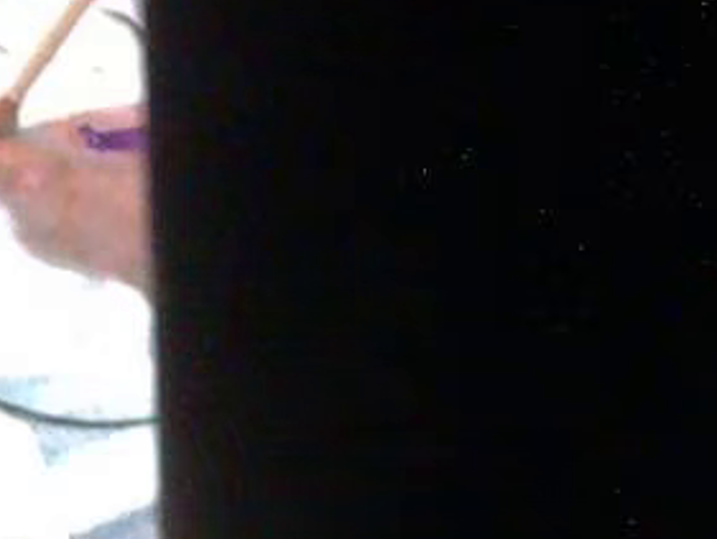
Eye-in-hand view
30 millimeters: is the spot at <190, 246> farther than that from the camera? yep
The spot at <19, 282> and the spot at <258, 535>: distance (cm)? 120.9 centimeters
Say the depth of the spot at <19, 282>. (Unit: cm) 120.4 centimeters
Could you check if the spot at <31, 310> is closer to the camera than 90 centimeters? nope
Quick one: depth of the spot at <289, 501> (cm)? 6.1 centimeters
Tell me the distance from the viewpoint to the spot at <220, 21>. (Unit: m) 0.057 meters
